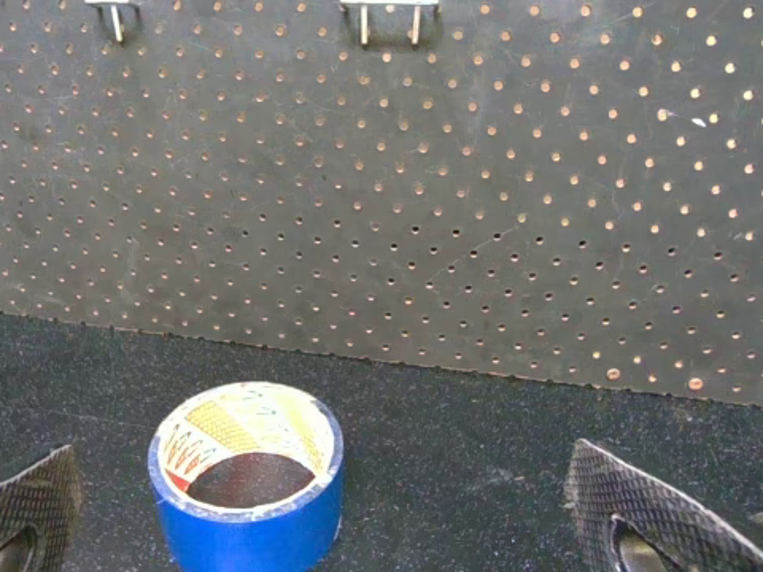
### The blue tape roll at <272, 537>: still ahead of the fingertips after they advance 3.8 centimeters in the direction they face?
yes

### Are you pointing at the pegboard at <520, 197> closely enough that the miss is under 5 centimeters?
no

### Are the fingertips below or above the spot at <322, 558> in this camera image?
In the camera image, the fingertips are above the spot at <322, 558>.

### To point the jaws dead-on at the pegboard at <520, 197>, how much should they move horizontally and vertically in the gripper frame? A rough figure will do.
Go 11 centimeters right and 3 centimeters down.

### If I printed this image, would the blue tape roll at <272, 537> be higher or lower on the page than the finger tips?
The blue tape roll at <272, 537> is lower in the image.

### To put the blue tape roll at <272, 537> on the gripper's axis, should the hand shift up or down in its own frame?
Move the gripper down.

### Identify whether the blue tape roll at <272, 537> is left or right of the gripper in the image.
Pretty sure it's left.

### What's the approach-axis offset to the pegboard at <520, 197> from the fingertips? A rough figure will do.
Estimated 24 centimeters.

